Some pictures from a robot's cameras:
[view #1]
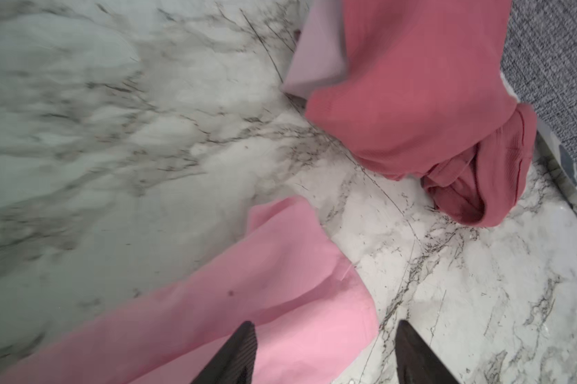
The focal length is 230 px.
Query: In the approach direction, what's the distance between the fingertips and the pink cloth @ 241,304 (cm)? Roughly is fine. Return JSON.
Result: {"result_cm": 4}
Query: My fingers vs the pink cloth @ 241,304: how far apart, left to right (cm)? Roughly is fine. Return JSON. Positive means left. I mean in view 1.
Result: {"left_cm": 5}
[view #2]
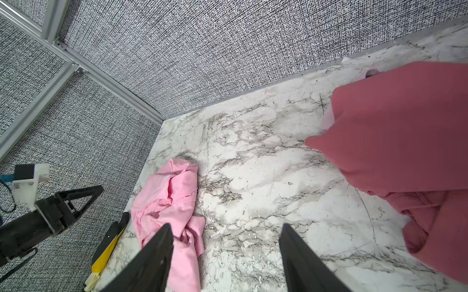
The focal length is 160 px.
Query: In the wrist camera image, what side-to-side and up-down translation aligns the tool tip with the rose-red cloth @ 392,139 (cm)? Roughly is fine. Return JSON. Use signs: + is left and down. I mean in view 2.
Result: {"left_cm": -19, "down_cm": 0}
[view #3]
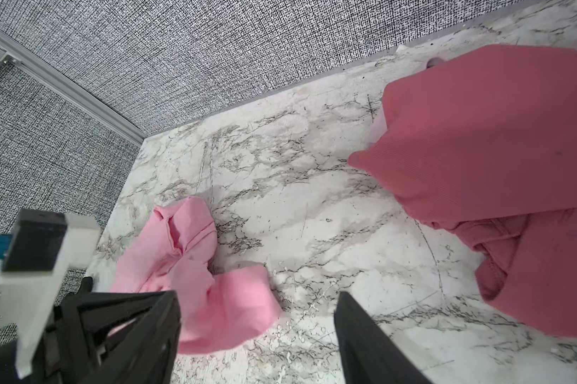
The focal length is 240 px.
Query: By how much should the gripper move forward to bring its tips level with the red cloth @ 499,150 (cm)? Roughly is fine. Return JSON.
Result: {"result_cm": 11}
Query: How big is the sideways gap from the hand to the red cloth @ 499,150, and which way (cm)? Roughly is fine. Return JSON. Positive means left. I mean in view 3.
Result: {"left_cm": -20}
